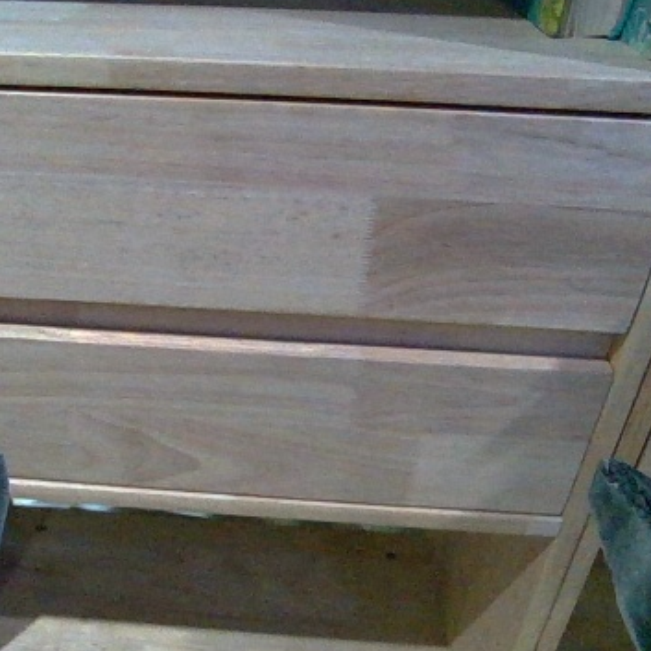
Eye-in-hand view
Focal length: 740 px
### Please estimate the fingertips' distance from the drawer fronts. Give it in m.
0.334 metres

